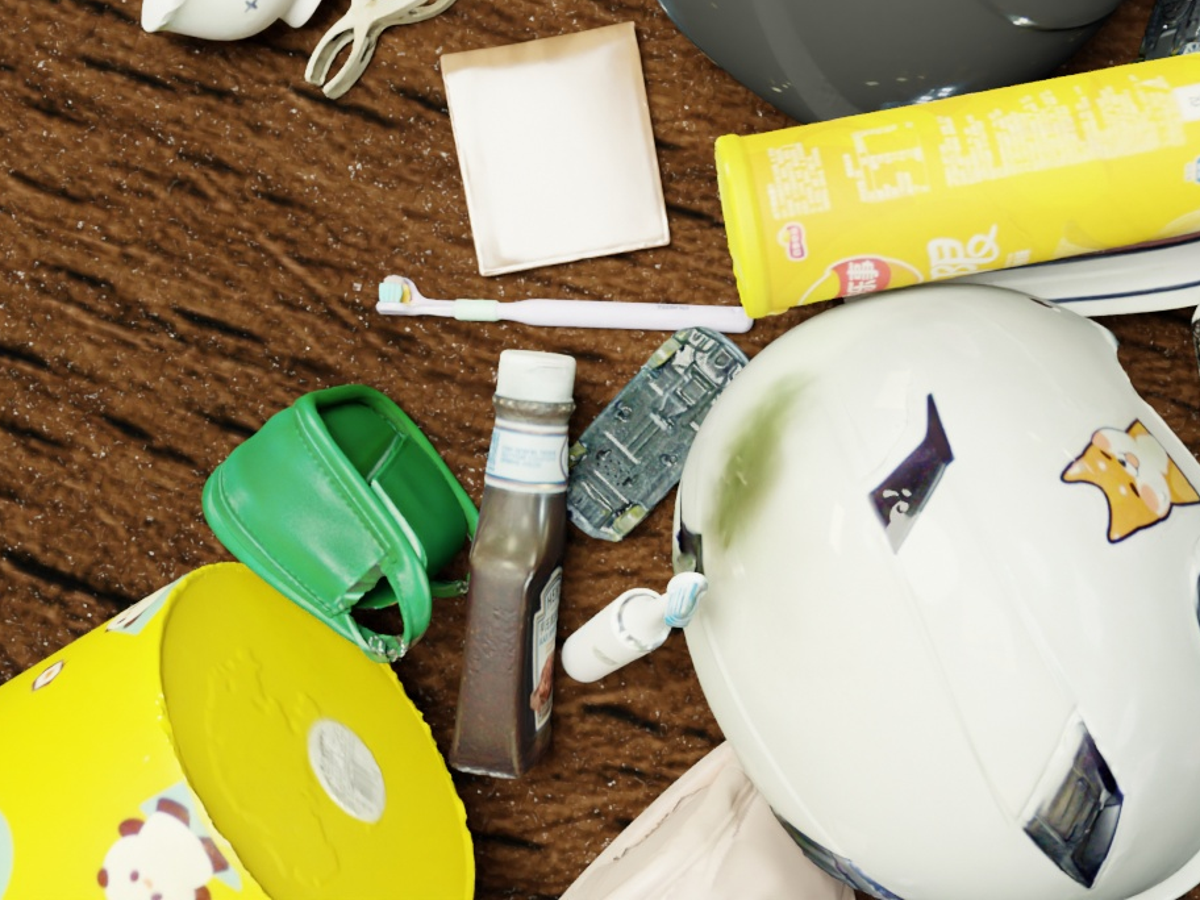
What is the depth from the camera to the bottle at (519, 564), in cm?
57.3
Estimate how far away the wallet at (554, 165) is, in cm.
61.2
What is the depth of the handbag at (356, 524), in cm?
55.9
